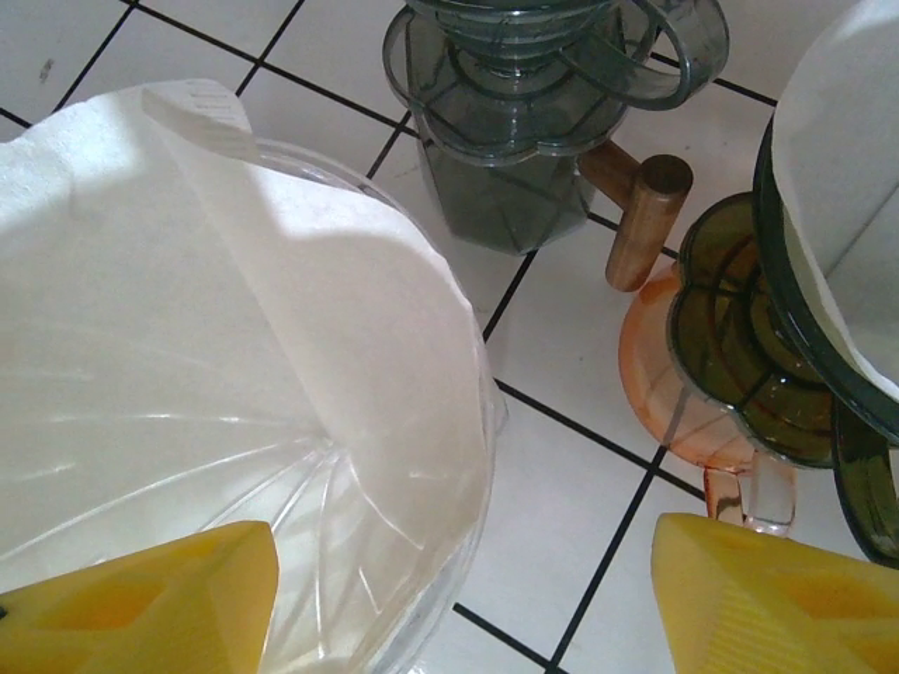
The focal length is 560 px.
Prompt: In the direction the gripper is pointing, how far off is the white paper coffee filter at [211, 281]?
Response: Around 42 mm.

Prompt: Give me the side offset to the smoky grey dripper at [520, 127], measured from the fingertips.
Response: 22 mm to the right.

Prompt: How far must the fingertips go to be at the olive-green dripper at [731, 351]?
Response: Around 124 mm.

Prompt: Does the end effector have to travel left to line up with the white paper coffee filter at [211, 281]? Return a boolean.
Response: True

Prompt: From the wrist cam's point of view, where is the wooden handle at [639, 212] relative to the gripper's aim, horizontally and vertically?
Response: 67 mm to the right and 25 mm up.

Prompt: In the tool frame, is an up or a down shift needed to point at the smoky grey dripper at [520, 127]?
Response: Up.

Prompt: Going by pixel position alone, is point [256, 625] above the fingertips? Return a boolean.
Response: False.

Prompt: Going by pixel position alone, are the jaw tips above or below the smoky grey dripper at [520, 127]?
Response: Below.

